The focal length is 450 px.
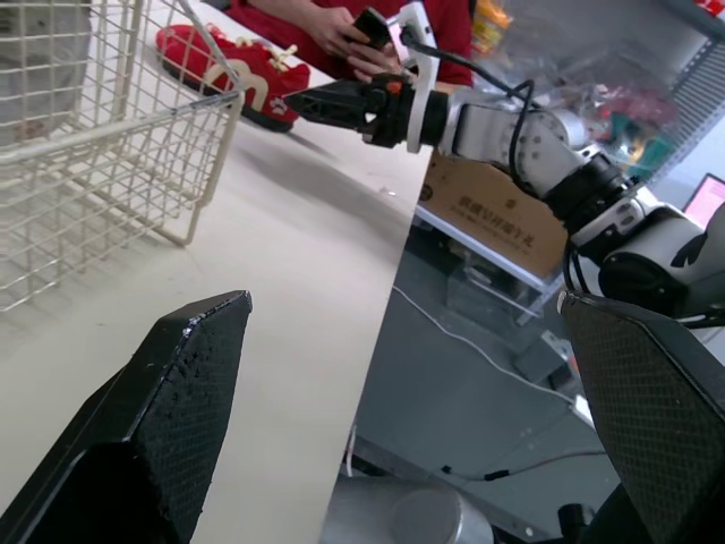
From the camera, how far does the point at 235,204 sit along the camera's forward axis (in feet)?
1.068

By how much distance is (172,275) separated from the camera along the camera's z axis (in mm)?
251

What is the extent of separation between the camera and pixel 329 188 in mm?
408

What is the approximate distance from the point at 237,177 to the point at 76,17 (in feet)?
0.504

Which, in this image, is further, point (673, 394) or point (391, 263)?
point (391, 263)

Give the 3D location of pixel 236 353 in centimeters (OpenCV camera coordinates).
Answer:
(-2.7, 1.7, 9.2)

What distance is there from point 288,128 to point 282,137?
0.016 meters

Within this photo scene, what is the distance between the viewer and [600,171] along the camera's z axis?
356mm

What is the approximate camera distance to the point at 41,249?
22.0 centimetres

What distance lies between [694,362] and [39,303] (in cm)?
24.3

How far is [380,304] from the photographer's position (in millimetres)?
323

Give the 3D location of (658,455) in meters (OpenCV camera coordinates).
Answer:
(0.045, 0.028, 0.068)

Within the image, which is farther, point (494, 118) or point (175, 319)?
point (494, 118)

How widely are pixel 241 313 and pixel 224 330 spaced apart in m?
0.011

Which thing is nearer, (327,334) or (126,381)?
(126,381)

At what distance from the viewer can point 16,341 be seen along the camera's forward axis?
0.187 m

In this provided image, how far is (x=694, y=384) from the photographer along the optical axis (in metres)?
0.062

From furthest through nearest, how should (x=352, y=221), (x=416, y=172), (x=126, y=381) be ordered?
(x=416, y=172) > (x=352, y=221) > (x=126, y=381)

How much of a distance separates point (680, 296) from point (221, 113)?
328 mm

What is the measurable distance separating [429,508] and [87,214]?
321mm

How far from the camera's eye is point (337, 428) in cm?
23.0

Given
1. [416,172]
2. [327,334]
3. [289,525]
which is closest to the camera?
[289,525]

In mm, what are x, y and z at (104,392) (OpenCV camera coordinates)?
(-37, 17, 62)
